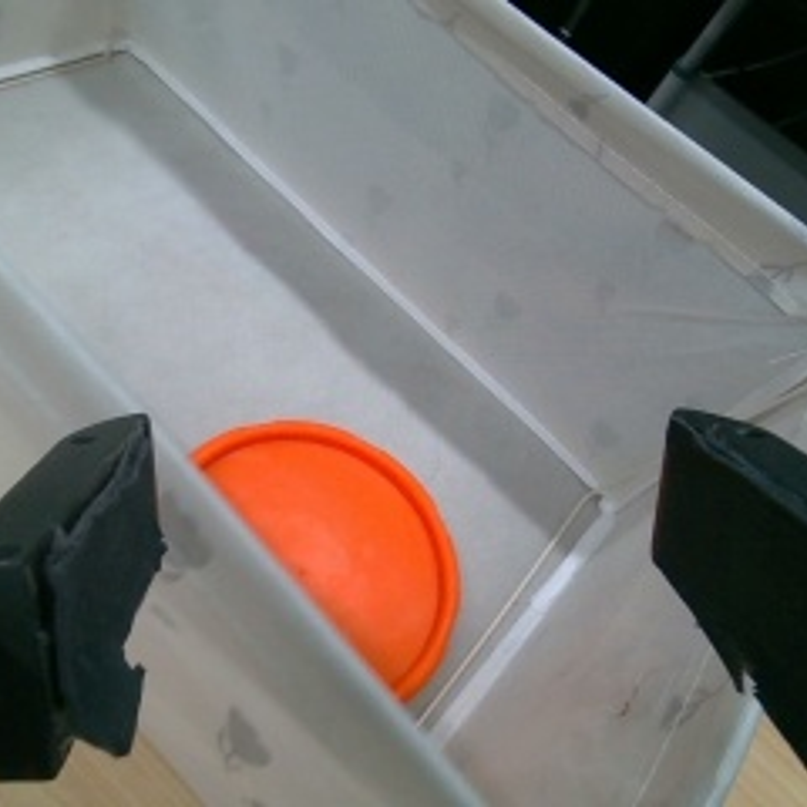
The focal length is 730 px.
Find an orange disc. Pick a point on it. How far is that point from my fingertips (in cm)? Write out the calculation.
Where the fingertips would meet: at (406, 446), depth ≈ 11.2 cm
Orange disc: at (331, 502), depth ≈ 36.0 cm
Forward = object depth − fingertip depth = 36.0 − 11.2 = 24.8 cm
Right of the fingertips ≈ -1.7 cm
Down from the fingertips ≈ 4.2 cm
Distance = √(forward² + right² + down²) = √(24.8² + (-1.7)² + 4.2²) = 25.2 cm
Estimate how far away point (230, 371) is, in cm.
40.6
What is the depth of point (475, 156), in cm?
38.9
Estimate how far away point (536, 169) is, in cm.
37.0
